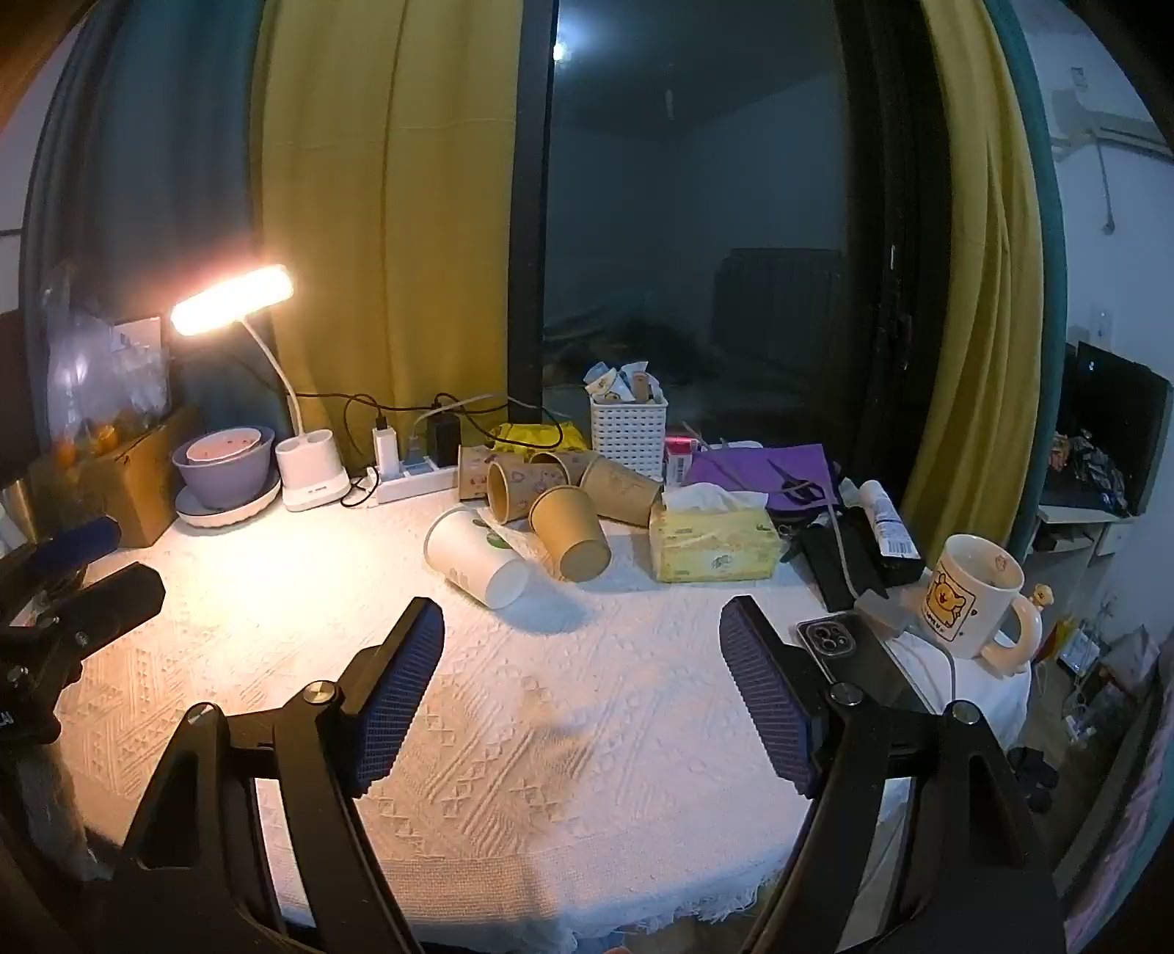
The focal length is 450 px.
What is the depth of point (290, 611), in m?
0.353
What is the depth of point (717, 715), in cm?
28.1
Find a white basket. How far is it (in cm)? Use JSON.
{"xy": [625, 432], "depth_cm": 59.6}
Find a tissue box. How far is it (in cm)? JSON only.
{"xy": [695, 544], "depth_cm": 40.8}
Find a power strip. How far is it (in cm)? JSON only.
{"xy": [417, 478], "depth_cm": 58.1}
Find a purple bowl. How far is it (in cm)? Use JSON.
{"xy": [221, 485], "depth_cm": 45.1}
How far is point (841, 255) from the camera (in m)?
0.904
